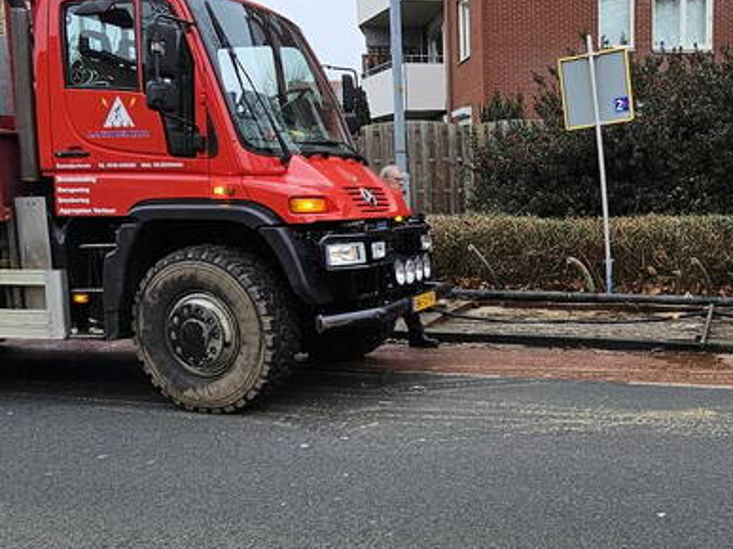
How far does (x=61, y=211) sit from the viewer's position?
741 centimetres

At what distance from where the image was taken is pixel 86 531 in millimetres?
4711

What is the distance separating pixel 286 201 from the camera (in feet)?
22.0

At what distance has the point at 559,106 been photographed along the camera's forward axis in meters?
13.4

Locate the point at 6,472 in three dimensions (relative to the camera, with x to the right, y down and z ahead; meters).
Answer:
(-1.92, 1.09, 5.76)

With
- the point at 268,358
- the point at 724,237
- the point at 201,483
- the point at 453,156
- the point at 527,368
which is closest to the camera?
the point at 201,483

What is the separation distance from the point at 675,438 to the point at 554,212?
25.2ft

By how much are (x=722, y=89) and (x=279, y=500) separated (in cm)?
965

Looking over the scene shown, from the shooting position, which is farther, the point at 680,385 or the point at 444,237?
the point at 444,237

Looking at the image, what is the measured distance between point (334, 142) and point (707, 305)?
4.37m

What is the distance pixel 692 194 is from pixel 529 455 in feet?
26.2

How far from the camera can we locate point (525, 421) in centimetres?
635

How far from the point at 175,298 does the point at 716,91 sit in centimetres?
834

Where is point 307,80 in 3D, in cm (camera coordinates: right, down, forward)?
(-41, -145, 772)

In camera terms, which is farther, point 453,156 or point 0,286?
point 453,156

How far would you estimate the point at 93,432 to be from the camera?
6571 mm

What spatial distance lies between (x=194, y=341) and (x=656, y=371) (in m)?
3.69

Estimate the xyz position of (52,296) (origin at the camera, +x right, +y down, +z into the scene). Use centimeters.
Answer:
(-216, 17, 744)

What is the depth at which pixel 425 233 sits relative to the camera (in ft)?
26.7

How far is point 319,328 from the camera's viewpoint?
271 inches

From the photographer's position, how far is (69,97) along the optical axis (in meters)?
7.30

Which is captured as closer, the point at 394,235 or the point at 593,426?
the point at 593,426

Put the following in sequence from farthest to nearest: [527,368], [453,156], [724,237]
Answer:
[453,156] → [724,237] → [527,368]
